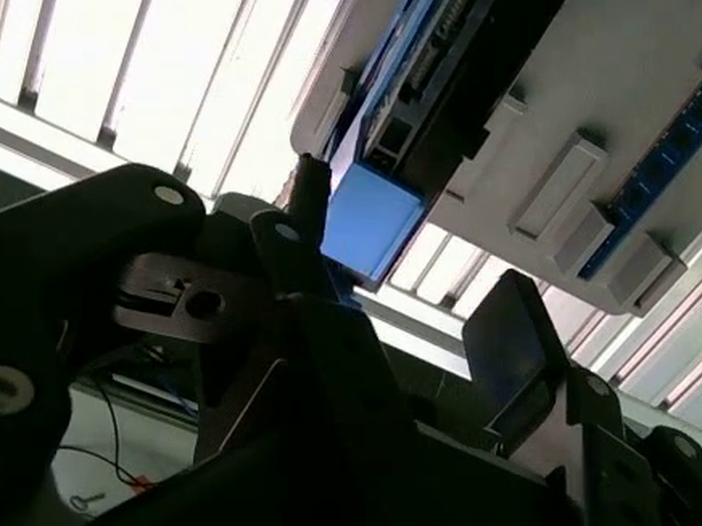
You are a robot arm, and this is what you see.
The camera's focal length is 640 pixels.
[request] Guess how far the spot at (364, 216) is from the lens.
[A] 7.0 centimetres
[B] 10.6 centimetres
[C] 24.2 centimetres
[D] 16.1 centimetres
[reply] D
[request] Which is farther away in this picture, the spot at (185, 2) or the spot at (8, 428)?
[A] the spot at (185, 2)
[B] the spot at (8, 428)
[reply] A
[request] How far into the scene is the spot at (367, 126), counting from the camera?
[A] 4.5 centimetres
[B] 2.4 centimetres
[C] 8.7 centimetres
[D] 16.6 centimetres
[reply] D
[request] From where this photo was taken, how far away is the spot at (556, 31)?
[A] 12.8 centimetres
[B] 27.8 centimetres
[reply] B
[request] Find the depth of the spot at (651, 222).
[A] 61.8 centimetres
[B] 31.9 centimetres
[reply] B
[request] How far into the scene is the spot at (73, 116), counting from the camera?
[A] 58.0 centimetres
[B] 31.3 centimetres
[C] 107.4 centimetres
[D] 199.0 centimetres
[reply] B
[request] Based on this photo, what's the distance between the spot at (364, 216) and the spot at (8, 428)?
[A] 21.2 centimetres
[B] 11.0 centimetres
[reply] B
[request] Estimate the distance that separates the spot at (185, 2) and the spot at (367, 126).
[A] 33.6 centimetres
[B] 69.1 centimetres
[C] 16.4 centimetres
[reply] C
